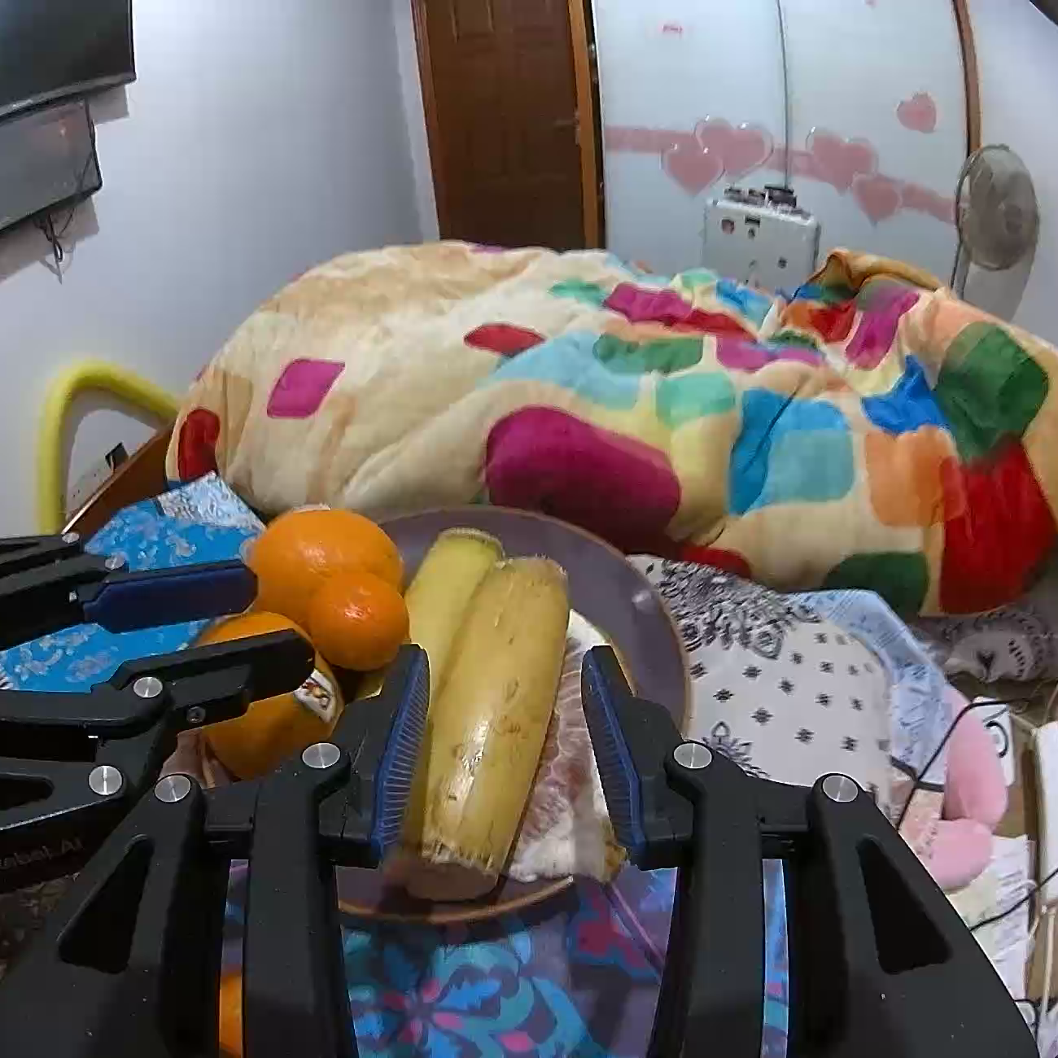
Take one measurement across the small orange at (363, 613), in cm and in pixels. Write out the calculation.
Real size ≈ 3.2 cm
Edges: (326, 656), (390, 584)
Size in the image = √((390 − 326)² + (656 − 584)²) = 96 px
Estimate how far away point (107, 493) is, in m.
0.540
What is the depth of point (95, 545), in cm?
30.6
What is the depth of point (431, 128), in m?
1.923
